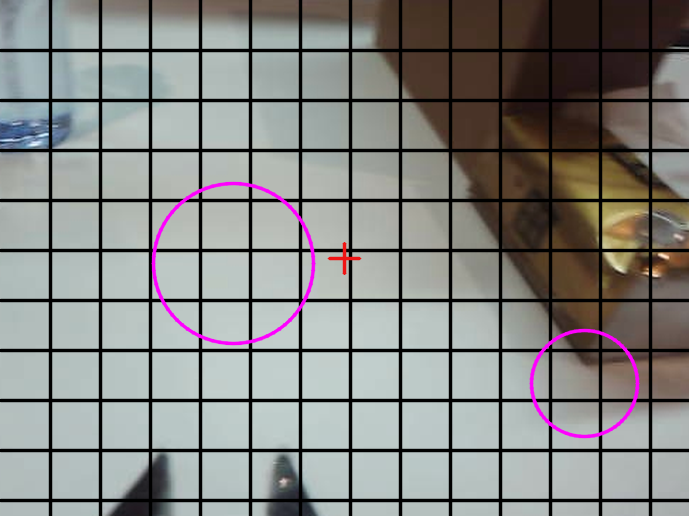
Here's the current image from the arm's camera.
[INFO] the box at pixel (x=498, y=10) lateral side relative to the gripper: right
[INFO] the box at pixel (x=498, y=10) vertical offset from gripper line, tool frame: up 6 millimetres
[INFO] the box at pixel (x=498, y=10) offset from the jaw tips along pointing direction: 323 millimetres
